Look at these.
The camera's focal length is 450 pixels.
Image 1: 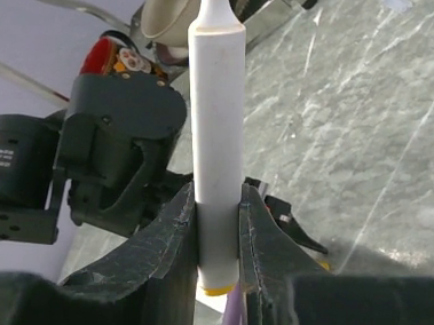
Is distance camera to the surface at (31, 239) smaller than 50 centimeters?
Yes.
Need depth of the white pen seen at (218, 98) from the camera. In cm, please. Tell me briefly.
About 10.7 centimeters.
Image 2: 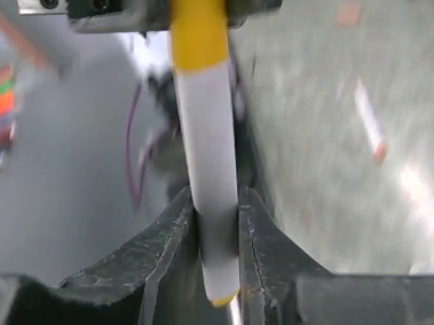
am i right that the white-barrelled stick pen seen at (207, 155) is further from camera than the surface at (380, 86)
No.
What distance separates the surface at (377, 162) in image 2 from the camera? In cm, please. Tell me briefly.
About 51.3 centimeters.
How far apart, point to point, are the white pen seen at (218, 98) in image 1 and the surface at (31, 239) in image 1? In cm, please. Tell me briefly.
Estimated: 24.2 centimeters.
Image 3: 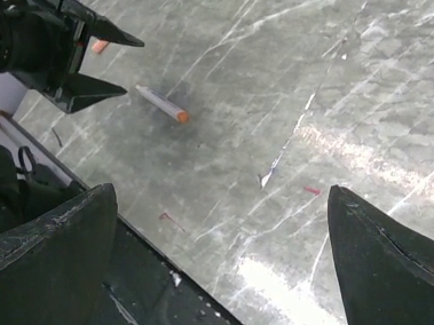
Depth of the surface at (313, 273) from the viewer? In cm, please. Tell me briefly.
The camera is 37.0 centimeters from the surface at (313, 273).
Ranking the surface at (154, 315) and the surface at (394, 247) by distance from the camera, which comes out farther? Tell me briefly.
The surface at (154, 315), it's more distant.
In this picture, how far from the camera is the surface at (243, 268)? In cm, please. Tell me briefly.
Depth: 41.0 centimeters.
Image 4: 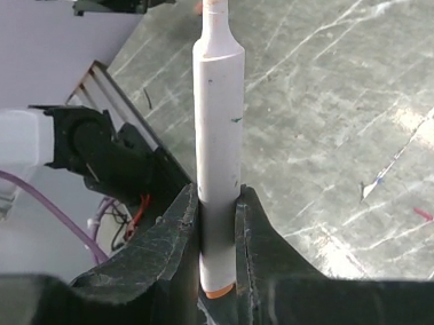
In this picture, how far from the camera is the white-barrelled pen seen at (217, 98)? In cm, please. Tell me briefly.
The camera is 11.2 centimeters from the white-barrelled pen seen at (217, 98).
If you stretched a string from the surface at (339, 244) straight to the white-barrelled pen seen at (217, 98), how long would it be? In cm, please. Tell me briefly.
Just about 29.5 centimeters.
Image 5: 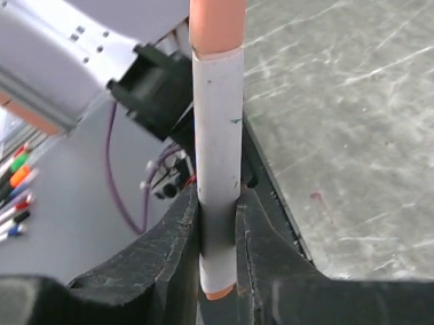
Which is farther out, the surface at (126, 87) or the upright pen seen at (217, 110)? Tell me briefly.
The surface at (126, 87) is the farther one.
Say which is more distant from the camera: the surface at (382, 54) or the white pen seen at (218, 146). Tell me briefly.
Farther: the surface at (382, 54)
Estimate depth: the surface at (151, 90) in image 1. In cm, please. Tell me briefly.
Around 27.4 centimeters.
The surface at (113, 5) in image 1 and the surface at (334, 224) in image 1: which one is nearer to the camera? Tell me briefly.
That's the surface at (334, 224) in image 1.
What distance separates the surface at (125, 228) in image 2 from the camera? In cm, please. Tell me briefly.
I'd estimate 59.7 centimeters.
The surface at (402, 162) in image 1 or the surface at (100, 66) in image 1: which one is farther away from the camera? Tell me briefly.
The surface at (100, 66) in image 1, by depth.
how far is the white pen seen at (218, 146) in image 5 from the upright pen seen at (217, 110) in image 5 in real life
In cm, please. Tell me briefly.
Around 1.1 centimeters.
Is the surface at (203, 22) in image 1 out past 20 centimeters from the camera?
No.
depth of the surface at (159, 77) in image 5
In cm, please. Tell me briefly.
Its depth is about 46.0 centimeters.
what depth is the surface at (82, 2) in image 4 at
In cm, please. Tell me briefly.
Somewhere near 54.2 centimeters.
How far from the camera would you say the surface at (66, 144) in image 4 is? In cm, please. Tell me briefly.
Roughly 46.6 centimeters.
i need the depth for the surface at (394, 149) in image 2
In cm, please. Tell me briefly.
I'd estimate 51.2 centimeters.
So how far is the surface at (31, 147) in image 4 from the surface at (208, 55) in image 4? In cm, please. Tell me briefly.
About 38.7 centimeters, straight-line.
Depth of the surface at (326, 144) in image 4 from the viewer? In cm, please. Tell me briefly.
Somewhere near 41.4 centimeters.
